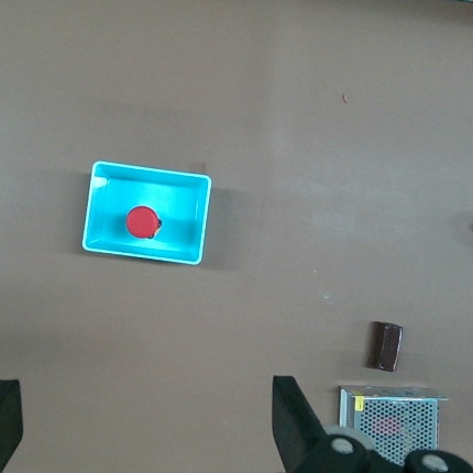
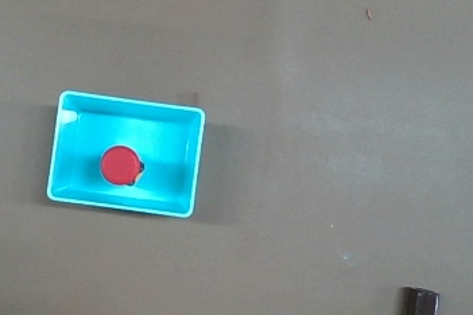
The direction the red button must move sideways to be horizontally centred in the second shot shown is right.
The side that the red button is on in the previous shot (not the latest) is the left.
